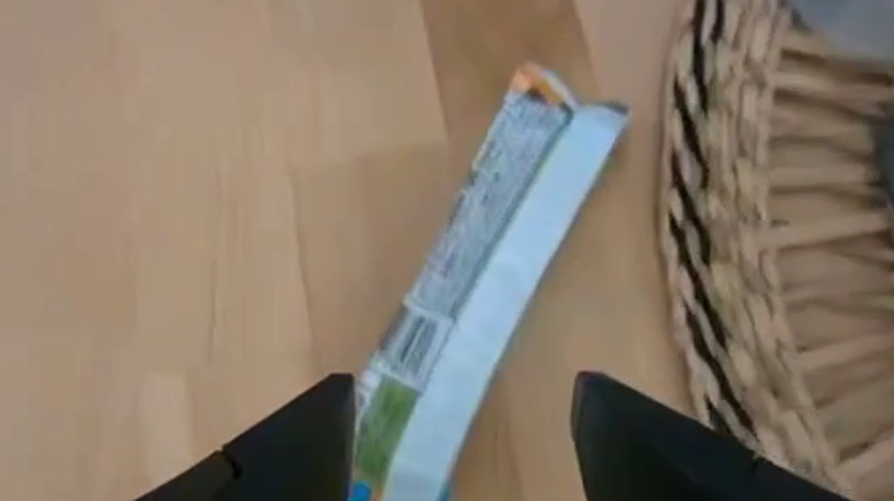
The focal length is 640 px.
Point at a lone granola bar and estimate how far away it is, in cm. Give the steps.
Pixel: (486, 296)
Endpoints: (416, 279), (516, 326)
Size in the image = √((516 - 416)² + (326 - 279)²) = 110 px
Actual size ≈ 2.6 cm
Distance = focal length × actual size / size in the image = 640 × 2.6 / 110 = 15.1 cm
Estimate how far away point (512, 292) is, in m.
0.150
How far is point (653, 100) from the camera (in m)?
0.188
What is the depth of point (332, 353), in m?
0.168
